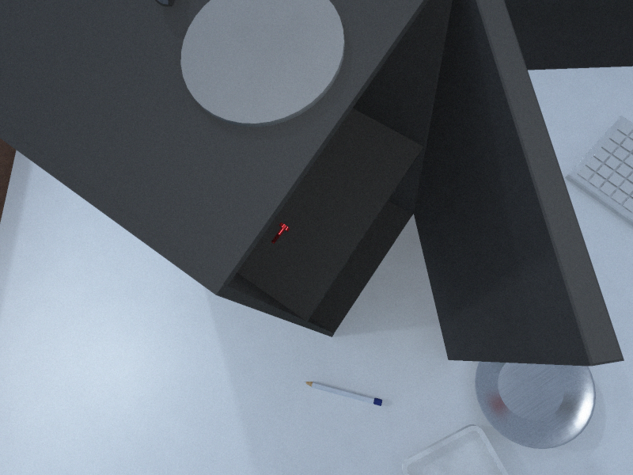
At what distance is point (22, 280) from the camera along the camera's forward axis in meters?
0.82

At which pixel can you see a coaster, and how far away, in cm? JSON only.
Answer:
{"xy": [262, 58], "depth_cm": 26.1}

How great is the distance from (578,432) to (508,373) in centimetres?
10.9

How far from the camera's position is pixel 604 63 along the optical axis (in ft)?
3.09

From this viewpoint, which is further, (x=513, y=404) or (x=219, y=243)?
(x=513, y=404)

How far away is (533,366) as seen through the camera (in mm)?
669

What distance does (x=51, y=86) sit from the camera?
0.925 ft

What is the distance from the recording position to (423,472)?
0.66 metres

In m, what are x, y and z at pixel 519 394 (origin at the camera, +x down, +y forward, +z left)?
(0.220, 0.663, -0.284)

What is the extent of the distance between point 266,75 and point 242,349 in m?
0.56

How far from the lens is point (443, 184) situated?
1.487 ft

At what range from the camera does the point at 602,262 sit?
27.28 inches

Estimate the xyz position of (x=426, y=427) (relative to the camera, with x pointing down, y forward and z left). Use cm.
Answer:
(27.0, 67.3, -15.7)

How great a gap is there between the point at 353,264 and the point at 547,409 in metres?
0.34

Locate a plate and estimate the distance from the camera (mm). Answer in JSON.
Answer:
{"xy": [536, 401], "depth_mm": 657}

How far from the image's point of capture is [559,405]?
0.65 meters

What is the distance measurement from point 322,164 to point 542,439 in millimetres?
474

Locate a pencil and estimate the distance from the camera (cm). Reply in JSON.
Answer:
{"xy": [345, 393], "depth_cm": 69.2}

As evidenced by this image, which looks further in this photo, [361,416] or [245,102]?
[361,416]

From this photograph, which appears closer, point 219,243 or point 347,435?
point 219,243
